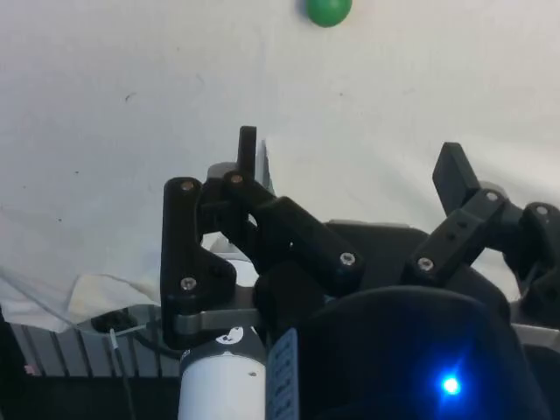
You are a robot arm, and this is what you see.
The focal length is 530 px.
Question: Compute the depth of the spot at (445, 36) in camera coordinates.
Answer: Maybe 0.540 metres.

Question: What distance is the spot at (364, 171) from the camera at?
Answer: The depth is 0.651 metres.

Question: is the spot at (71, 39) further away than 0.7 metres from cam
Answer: no

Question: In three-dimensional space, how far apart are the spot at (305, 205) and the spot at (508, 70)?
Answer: I get 0.277 metres.

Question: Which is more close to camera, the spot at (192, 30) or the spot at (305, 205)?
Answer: The spot at (192, 30) is closest.

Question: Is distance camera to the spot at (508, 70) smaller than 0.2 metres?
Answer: no

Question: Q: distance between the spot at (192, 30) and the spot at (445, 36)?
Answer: Approximately 0.253 metres.

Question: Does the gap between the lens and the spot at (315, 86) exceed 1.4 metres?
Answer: no

